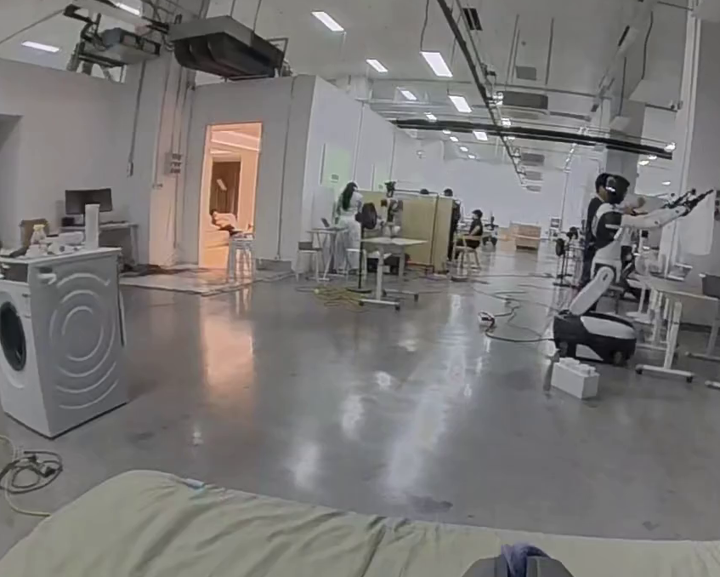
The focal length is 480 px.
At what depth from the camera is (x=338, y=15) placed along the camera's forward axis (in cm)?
691.8

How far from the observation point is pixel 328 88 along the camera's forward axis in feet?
22.81

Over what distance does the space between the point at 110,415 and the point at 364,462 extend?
1454 mm

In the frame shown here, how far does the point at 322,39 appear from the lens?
7.19 metres

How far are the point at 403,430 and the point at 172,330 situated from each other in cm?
256.9

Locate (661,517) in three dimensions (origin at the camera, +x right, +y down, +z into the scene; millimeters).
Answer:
(1127, 892, 1459)

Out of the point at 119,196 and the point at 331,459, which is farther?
the point at 119,196

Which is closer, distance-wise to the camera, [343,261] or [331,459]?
[331,459]

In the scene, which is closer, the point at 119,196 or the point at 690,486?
the point at 690,486

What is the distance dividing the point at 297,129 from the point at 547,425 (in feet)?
18.77

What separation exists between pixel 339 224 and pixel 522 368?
4142 millimetres

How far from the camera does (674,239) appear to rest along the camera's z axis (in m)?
4.67

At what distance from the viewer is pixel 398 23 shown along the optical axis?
675.2cm

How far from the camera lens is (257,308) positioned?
5024mm

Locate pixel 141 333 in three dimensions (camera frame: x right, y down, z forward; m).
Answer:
(-1.913, 0.323, 4.023)

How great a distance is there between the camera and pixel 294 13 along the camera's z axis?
6843mm

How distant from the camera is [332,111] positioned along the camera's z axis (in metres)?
7.12

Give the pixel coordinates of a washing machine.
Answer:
[57,336]
